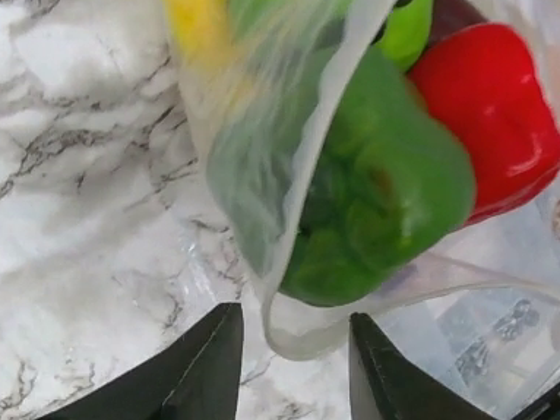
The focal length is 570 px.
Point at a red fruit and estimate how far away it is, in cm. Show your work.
Pixel: (475, 79)
Edge pixels: (457, 34), (525, 202)
Span in the image = sqrt((525 - 457)^2 + (202 - 34)^2) = 181 px
True span ≈ 7.1 cm
Depth = focal length * true span / span in the image = 570 * 7.1 / 181 = 22.4 cm
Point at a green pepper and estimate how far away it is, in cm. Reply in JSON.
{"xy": [391, 189], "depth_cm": 14.8}
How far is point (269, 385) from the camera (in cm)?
34.1
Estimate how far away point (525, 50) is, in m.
0.21
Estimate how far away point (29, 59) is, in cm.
25.7
